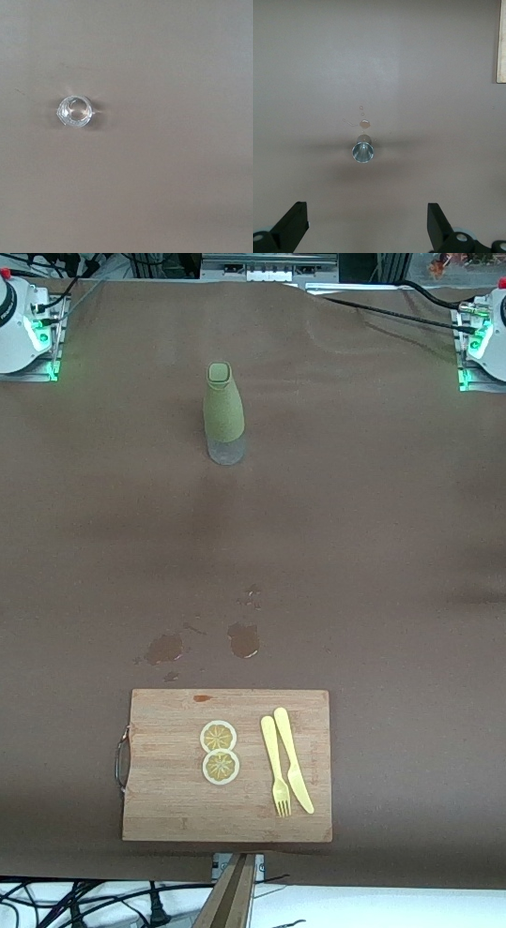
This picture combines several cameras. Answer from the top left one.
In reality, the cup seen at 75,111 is 60 millimeters wide.
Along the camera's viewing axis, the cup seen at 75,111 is 583 millimeters out.
